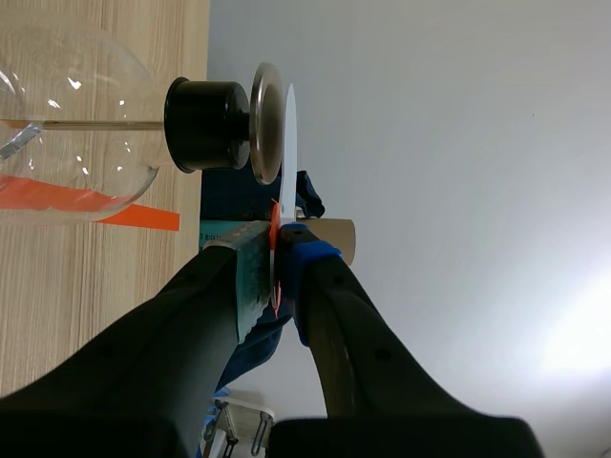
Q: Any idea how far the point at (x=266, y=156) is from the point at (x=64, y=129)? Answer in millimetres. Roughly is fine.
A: 77mm
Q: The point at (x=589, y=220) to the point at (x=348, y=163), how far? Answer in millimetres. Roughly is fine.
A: 719mm
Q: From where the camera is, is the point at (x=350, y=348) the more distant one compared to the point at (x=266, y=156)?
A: No
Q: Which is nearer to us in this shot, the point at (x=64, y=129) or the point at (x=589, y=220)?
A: The point at (x=64, y=129)
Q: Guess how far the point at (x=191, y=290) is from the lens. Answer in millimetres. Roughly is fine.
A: 81mm
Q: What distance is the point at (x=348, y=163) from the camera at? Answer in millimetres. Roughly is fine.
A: 1005mm
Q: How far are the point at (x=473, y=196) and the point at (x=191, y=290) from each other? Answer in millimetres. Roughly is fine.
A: 1082mm
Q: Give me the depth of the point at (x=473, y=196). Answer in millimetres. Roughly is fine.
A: 1045mm
